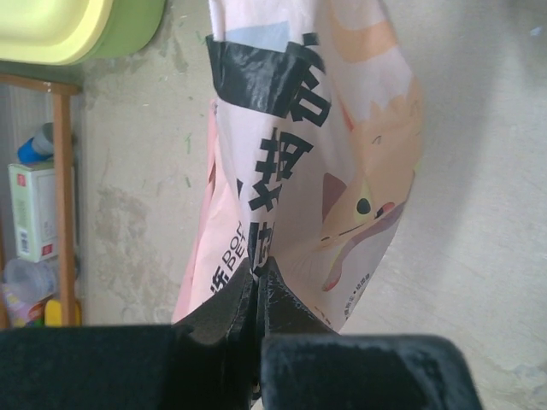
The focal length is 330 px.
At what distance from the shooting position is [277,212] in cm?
12.7

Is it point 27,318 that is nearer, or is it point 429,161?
point 429,161

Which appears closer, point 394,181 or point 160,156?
point 394,181

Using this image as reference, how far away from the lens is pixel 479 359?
10.15 inches

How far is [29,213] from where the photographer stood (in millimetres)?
365

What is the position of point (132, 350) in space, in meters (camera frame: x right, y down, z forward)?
(-0.014, 0.014, 0.032)

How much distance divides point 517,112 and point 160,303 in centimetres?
38.7

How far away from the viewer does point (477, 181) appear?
0.233 meters

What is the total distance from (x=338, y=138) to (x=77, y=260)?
0.422 m

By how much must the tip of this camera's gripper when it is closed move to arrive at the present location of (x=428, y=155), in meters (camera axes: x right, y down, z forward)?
(0.118, -0.063, 0.094)

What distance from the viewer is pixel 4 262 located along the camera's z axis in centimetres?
49.4

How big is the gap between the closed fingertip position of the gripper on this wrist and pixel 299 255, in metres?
0.018

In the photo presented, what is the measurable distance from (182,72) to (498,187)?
11.11 inches

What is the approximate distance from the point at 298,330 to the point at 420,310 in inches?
9.15

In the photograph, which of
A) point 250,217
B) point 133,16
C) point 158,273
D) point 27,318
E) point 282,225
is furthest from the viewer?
point 27,318

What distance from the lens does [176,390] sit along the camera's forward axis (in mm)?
34

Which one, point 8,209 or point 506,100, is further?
point 8,209

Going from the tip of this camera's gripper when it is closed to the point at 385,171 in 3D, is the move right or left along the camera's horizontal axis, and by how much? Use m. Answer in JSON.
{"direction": "right", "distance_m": 0.065}

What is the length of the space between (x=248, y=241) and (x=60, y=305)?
44.2 centimetres

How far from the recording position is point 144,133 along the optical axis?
34.8 cm

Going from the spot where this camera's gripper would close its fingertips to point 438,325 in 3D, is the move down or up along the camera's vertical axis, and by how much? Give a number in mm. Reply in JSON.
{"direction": "down", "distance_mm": 69}

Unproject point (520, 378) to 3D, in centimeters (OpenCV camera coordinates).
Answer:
(18.3, 12.9, 24.8)

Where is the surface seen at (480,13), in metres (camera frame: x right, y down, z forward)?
(0.131, -0.126, 0.213)

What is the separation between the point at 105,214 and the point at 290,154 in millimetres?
350

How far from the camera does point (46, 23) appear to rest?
23.1cm

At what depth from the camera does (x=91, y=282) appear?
43.7cm

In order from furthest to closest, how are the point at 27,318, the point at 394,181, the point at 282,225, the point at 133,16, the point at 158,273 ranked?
1. the point at 27,318
2. the point at 158,273
3. the point at 133,16
4. the point at 394,181
5. the point at 282,225
